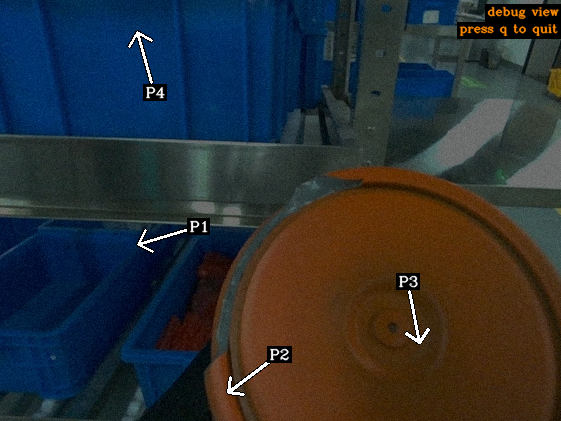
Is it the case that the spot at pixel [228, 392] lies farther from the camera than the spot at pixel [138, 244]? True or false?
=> False
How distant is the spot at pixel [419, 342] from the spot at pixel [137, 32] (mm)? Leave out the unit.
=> 393
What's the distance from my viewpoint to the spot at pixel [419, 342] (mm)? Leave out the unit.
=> 78
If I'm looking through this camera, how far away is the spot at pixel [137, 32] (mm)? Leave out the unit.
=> 377
